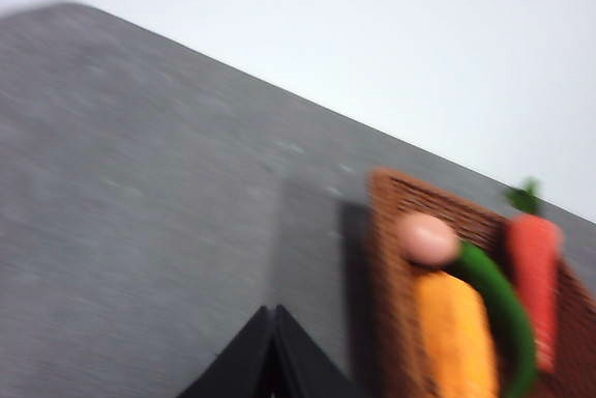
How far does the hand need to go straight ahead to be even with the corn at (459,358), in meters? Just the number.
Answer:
0.113
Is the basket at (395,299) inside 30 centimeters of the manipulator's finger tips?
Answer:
Yes.
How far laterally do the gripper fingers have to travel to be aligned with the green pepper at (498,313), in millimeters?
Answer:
right by 174
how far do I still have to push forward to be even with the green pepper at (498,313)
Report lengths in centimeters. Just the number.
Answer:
20.9
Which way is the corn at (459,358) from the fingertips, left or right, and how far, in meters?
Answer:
right by 0.104
